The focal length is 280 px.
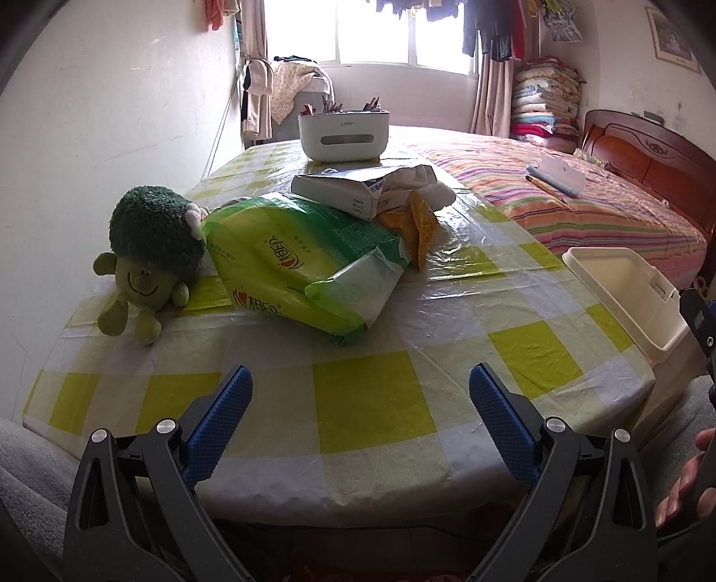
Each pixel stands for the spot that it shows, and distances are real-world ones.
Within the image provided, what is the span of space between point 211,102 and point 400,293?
4.464 ft

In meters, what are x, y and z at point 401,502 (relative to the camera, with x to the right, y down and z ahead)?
(0.018, 0.090, 0.094)

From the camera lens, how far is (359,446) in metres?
0.12

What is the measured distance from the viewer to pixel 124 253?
14.8 cm

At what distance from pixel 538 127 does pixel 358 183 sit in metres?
2.85

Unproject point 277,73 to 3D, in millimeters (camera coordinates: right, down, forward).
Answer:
(-632, -1695, 1543)

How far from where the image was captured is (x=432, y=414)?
0.13 meters

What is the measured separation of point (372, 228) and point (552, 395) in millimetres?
173

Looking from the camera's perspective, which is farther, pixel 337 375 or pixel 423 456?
pixel 337 375

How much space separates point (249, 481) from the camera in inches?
3.86

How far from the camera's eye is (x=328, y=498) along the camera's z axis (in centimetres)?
9.5

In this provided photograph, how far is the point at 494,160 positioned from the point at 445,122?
2.39 meters

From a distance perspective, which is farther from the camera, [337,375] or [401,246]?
[401,246]

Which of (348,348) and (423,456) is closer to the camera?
(423,456)

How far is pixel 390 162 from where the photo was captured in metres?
0.58

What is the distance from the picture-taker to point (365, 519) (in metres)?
0.09

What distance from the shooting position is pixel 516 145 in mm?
1175

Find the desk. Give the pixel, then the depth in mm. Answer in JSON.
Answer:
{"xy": [372, 403], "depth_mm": 135}
